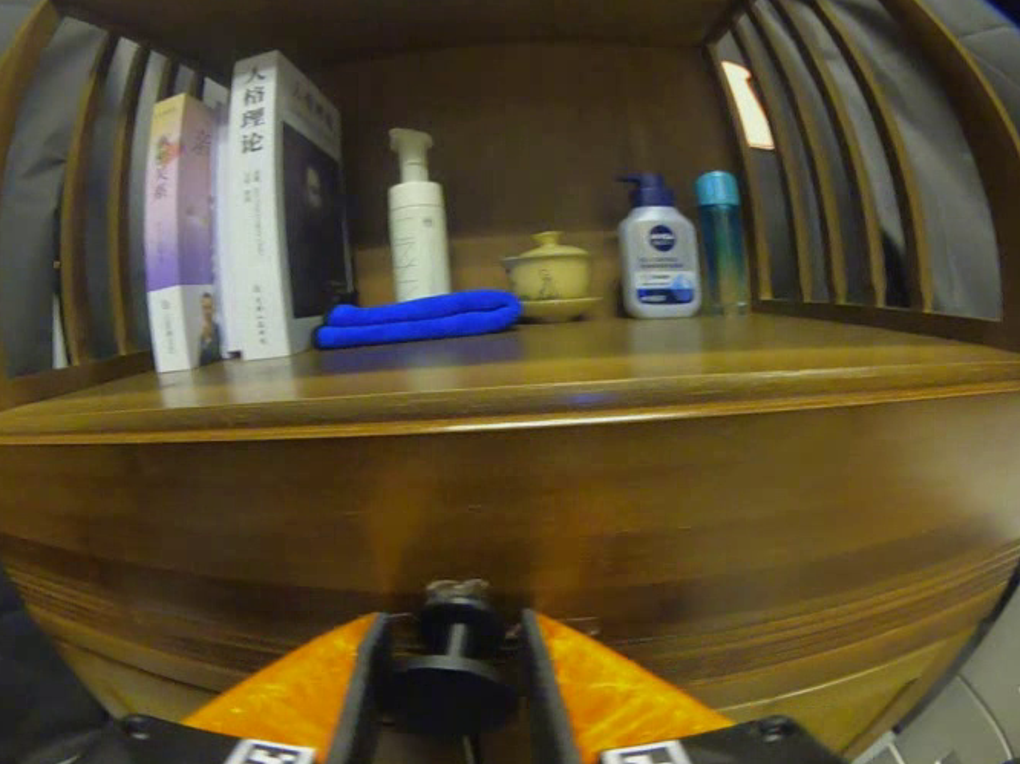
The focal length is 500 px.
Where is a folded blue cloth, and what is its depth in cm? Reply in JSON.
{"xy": [417, 316], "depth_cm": 31.8}
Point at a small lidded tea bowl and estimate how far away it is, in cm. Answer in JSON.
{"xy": [552, 274], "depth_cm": 36.3}
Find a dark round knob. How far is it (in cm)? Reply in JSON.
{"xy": [452, 675], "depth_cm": 11.2}
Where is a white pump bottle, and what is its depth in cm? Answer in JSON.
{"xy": [417, 219], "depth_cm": 35.2}
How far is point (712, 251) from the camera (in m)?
0.35
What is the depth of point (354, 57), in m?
0.39
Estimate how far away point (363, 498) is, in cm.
14.2
